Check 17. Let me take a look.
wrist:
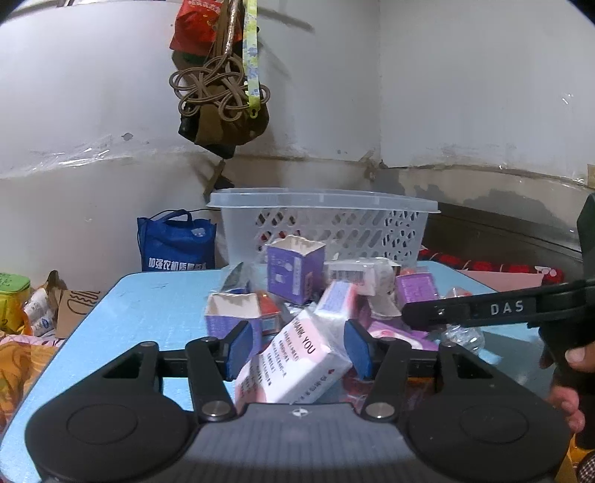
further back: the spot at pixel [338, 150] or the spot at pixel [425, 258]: the spot at pixel [338, 150]
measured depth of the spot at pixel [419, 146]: 115.9 cm
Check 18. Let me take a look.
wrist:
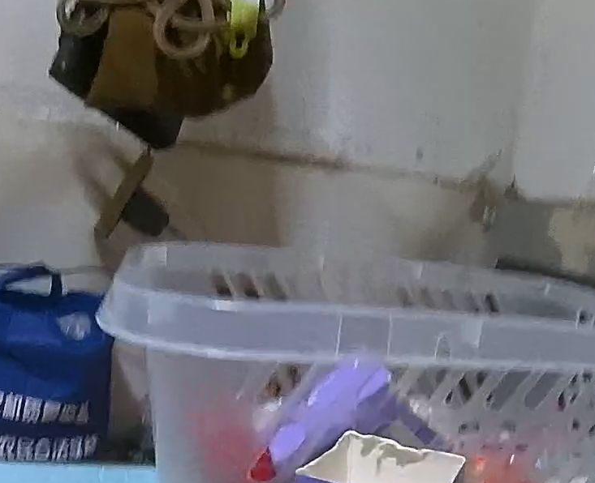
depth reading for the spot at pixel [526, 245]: 130.5 cm
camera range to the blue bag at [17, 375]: 69.1 cm
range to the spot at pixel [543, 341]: 19.3 cm
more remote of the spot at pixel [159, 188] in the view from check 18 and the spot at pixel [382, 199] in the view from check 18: the spot at pixel [382, 199] in the view from check 18
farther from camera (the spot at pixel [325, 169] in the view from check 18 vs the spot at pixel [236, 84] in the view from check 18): the spot at pixel [325, 169] in the view from check 18
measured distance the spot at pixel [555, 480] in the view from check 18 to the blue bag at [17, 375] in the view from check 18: 66.2 cm
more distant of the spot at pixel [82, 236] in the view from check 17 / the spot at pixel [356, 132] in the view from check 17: the spot at pixel [356, 132] in the view from check 17
